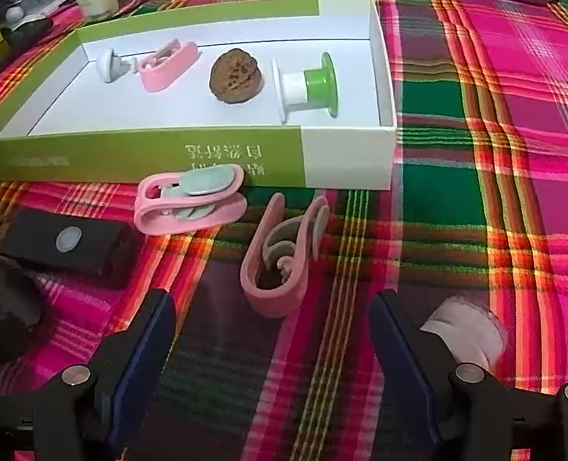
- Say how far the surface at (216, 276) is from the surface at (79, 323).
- 63 mm
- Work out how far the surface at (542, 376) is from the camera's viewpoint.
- 110 mm
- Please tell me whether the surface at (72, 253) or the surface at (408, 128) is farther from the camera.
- the surface at (408, 128)
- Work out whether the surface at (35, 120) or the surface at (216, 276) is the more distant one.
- the surface at (35, 120)
